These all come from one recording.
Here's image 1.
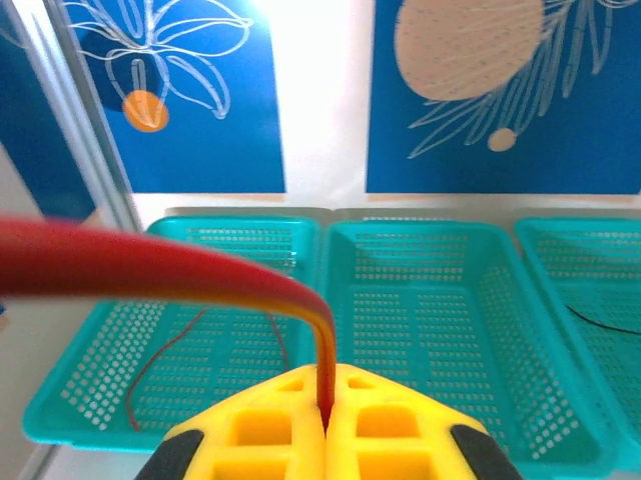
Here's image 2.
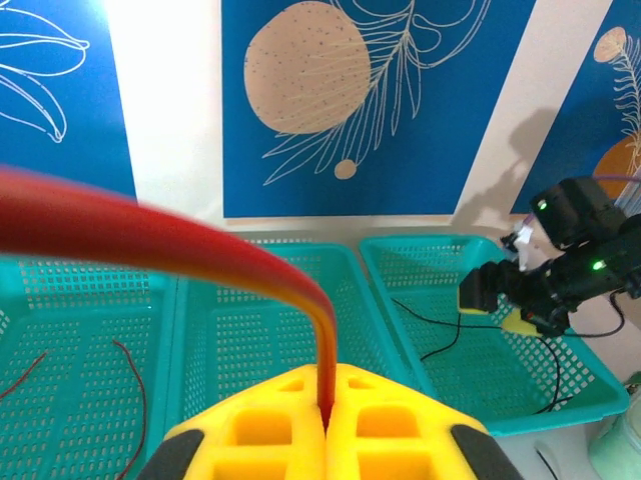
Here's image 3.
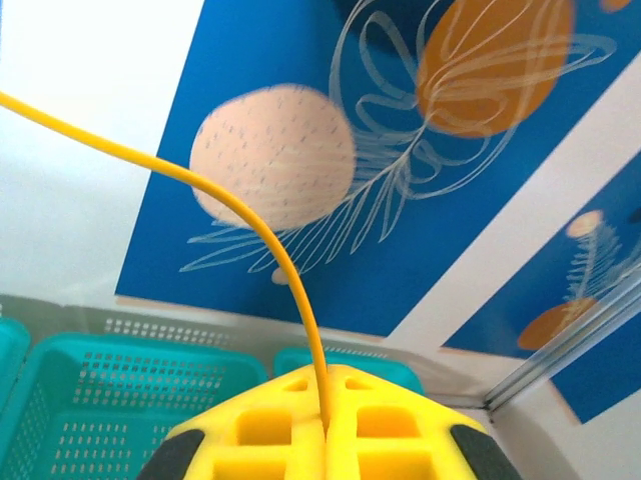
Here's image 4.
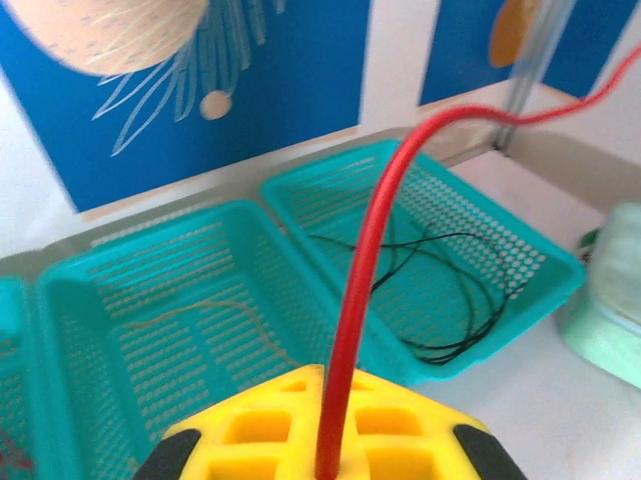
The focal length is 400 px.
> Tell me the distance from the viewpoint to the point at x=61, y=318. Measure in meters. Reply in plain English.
0.400 meters.
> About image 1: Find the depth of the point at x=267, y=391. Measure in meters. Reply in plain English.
0.077 meters, roughly.
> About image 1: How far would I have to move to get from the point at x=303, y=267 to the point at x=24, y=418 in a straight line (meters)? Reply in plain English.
roughly 0.375 meters
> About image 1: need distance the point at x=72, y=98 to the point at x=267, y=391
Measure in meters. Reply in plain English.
It comes to 0.576 meters.
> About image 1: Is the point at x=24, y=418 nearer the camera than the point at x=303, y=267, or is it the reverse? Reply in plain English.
The point at x=24, y=418 is closest.
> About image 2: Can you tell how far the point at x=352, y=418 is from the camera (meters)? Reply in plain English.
Around 0.068 meters.
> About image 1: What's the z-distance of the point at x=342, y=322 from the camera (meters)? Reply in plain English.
Looks like 0.561 meters.
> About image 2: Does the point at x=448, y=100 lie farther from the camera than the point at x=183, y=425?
yep
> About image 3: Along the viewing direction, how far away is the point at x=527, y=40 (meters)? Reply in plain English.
Depth: 0.378 meters.
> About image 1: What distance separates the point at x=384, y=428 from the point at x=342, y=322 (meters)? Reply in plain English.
About 0.495 meters, straight-line.
